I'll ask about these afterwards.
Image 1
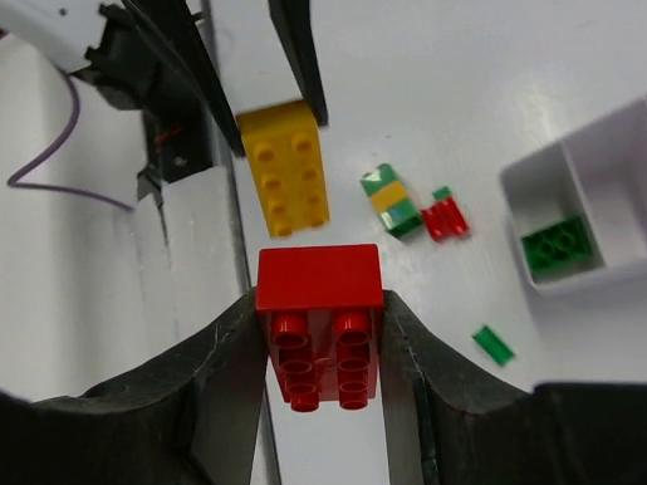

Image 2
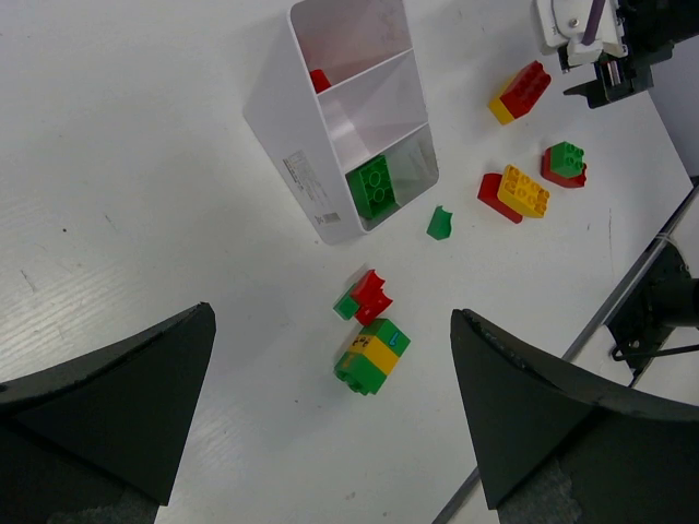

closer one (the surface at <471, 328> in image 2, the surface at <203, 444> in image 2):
The surface at <471, 328> in image 2.
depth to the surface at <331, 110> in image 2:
387 mm.
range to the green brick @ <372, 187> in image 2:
373 mm.
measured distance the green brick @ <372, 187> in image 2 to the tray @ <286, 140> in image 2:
88 mm.
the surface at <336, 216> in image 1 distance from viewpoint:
498 mm.
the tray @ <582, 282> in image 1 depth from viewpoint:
335 mm.
